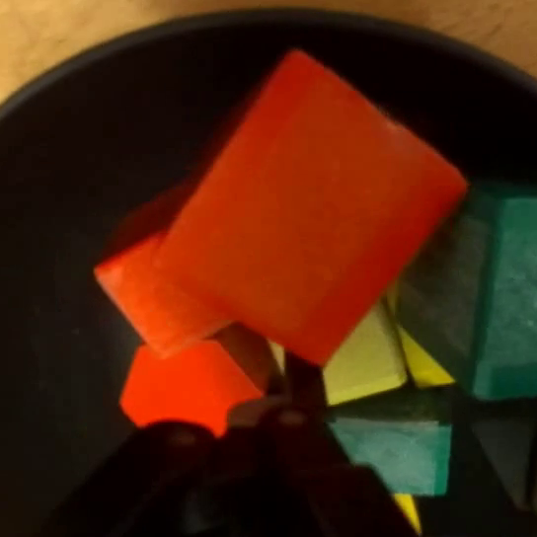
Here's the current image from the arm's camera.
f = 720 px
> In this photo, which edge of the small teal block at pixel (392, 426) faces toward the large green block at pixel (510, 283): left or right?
Right.
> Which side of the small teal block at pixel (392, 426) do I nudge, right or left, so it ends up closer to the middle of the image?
Right.
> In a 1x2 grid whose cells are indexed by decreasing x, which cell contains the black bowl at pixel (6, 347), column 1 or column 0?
Column 1.
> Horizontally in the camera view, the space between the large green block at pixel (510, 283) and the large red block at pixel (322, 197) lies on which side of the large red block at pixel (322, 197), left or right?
Right.
